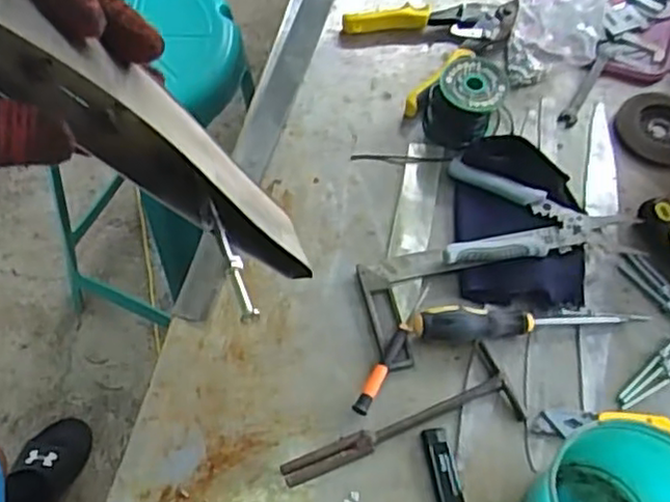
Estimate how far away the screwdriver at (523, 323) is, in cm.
65.4
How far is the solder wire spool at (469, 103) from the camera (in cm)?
75.1
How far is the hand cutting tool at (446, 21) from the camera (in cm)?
83.1
